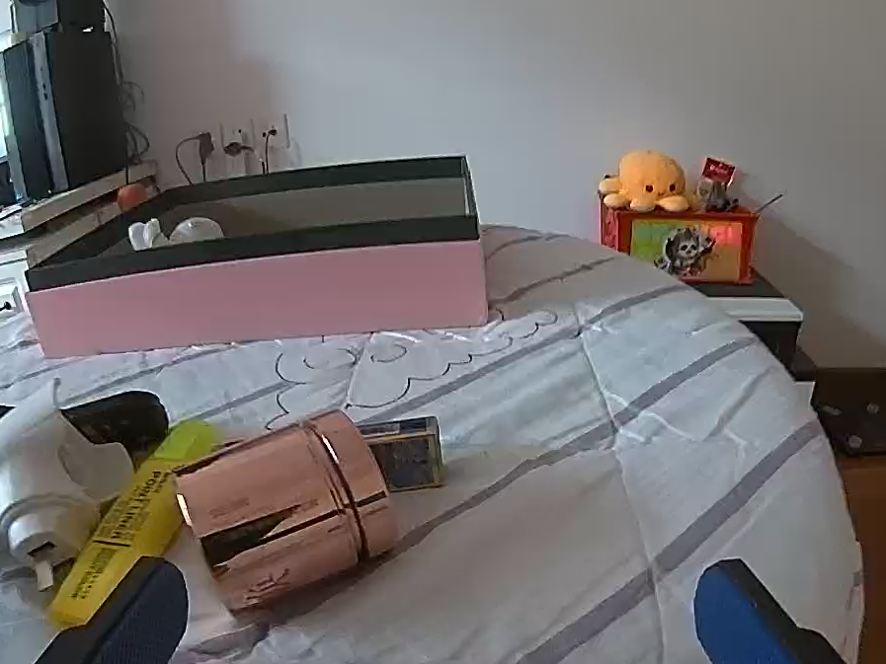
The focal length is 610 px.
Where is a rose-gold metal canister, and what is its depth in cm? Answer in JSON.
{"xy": [286, 510], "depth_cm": 14.9}
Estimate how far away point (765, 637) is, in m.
0.078
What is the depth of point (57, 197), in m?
1.008
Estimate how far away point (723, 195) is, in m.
1.276
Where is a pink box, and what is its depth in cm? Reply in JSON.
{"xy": [358, 248], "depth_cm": 30.2}
